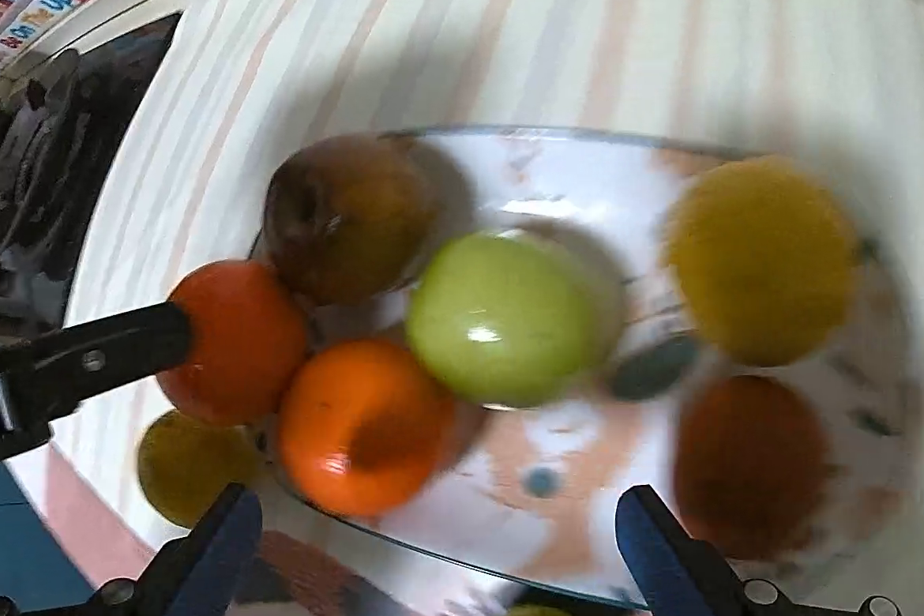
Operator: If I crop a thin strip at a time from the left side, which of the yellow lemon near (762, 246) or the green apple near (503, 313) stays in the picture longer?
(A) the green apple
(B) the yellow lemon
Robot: (B)
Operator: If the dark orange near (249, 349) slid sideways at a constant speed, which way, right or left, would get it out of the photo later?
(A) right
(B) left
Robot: (A)
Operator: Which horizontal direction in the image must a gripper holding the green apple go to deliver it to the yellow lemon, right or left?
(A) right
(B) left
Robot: (A)
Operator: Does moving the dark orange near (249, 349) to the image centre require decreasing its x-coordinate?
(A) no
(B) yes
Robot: (A)
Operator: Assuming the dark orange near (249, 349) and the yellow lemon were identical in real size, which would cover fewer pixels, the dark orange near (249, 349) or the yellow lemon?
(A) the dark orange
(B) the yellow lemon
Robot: (A)
